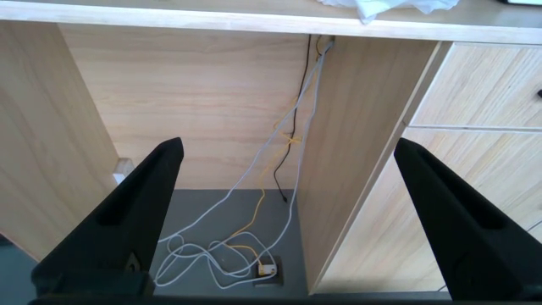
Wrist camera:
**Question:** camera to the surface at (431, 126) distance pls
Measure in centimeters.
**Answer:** 38.3 centimeters

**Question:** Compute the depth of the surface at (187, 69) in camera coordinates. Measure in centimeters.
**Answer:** 79.3 centimeters

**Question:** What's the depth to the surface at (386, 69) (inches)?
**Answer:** 17.3 inches

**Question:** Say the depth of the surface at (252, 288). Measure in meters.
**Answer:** 0.956 meters

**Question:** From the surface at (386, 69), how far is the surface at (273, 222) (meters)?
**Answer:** 0.771 meters

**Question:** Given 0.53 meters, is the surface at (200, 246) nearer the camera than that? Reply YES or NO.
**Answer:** NO

